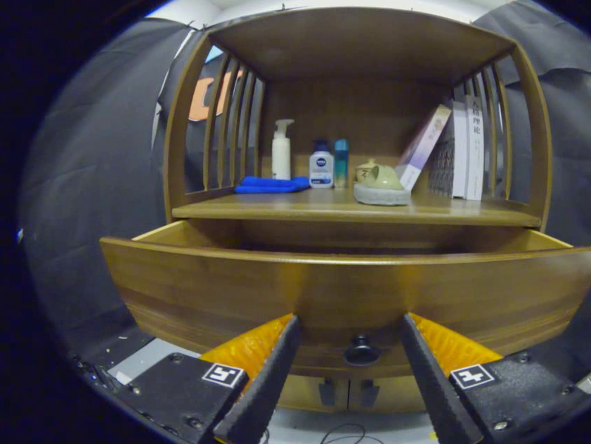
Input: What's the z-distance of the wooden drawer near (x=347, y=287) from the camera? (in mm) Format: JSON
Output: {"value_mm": 132}
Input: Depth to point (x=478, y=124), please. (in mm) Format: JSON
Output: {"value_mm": 313}
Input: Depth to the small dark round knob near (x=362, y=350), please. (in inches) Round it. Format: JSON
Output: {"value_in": 5}
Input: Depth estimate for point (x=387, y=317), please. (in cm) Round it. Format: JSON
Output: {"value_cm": 13}
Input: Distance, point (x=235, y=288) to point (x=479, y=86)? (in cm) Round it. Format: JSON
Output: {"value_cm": 60}
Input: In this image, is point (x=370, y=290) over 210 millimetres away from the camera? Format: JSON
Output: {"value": false}
